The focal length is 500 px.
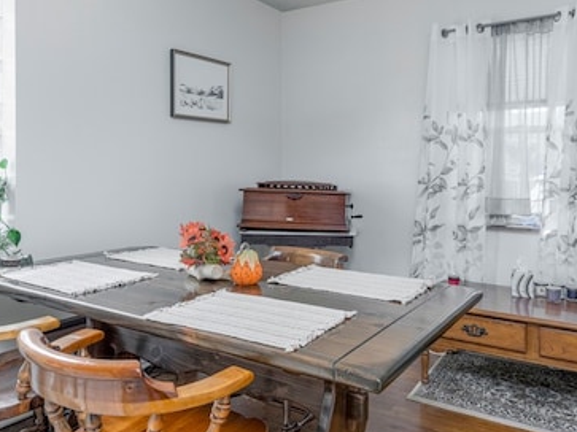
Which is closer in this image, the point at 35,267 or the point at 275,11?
the point at 35,267

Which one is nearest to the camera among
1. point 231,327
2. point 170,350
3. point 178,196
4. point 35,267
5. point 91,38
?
point 231,327

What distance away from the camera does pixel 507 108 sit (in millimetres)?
3181

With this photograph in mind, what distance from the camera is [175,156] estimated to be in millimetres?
3393

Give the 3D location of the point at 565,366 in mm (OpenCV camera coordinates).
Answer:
(1420, 765, 2497)

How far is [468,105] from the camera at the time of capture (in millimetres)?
3243

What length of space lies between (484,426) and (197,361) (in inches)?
58.7

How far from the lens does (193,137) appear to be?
3.51 metres

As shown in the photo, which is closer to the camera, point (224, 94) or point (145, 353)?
point (145, 353)

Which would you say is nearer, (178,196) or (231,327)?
(231,327)

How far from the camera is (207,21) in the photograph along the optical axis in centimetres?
352

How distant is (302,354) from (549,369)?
8.03ft

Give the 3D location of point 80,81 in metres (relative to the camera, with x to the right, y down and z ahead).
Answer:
(-1.14, -0.75, 2.78)

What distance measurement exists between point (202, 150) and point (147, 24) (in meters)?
0.92

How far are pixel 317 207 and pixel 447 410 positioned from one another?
4.88 ft

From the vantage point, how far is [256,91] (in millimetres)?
4012

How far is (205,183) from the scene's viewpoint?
12.0 feet

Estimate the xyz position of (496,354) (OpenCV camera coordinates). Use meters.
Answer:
(1.14, 0.75, 2.68)

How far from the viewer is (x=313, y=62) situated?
13.4 feet

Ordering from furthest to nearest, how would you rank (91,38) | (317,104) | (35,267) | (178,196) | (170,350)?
(317,104), (178,196), (91,38), (35,267), (170,350)

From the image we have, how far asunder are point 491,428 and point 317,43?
120 inches

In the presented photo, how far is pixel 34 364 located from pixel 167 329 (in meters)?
0.38

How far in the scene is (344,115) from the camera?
3944 millimetres
